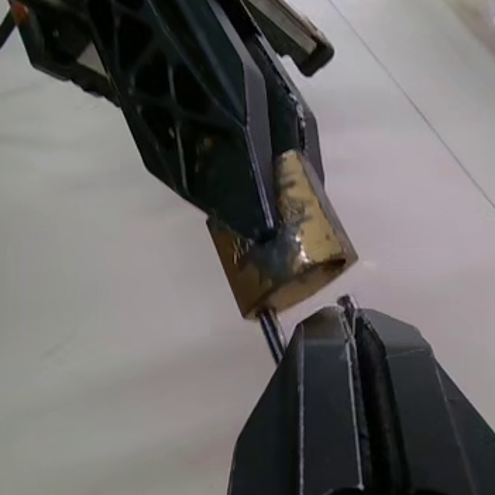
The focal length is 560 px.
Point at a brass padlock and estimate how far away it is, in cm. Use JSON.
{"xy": [274, 274], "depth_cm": 10.3}
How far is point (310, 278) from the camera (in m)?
0.103
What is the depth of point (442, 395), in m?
0.070
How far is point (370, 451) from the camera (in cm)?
6.6
